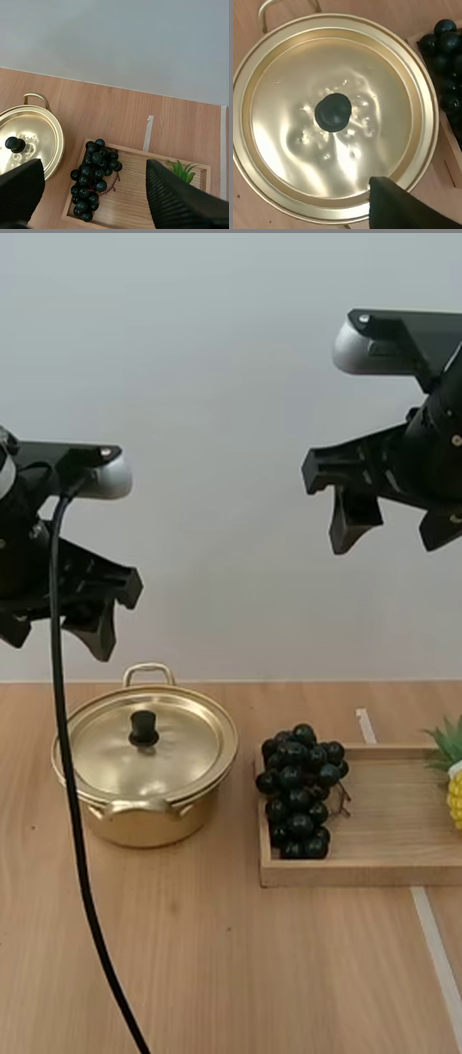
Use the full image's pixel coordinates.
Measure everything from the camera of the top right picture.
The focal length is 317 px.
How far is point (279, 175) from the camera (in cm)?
25.4
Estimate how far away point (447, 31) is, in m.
0.30
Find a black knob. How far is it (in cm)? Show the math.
Location: (334, 111)
Endpoints: (333, 93), (333, 132)
Size in pixels = 132 - 93 = 39 px
True size ≈ 3.1 cm
Distance from the camera = focal length · true size / size in pixels = 317 · 3.1 / 39 = 25.2 cm
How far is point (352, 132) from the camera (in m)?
0.25
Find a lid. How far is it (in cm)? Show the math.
Location: (294, 133)
Endpoints: (242, 174), (419, 60)
Size in pixels = √((419 - 242)² + (174 - 60)²) = 211 px
True size ≈ 17.1 cm
Distance from the camera = focal length · true size / size in pixels = 317 · 17.1 / 211 = 25.7 cm
